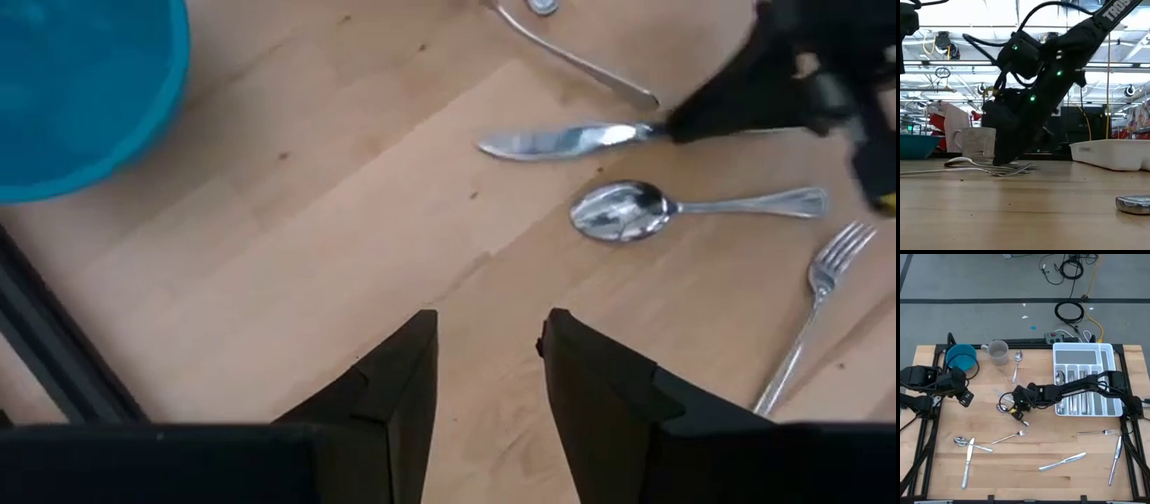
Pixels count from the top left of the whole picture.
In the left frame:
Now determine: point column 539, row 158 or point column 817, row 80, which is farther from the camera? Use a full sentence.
Measured from the camera, the farther of point column 539, row 158 and point column 817, row 80 is point column 539, row 158.

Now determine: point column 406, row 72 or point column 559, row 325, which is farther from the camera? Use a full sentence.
Measured from the camera, the farther of point column 406, row 72 and point column 559, row 325 is point column 406, row 72.

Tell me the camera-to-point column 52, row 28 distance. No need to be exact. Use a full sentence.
The depth of point column 52, row 28 is 25 cm.

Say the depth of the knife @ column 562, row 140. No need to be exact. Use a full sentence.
From the viewpoint of this photo, the knife @ column 562, row 140 is 29 cm away.

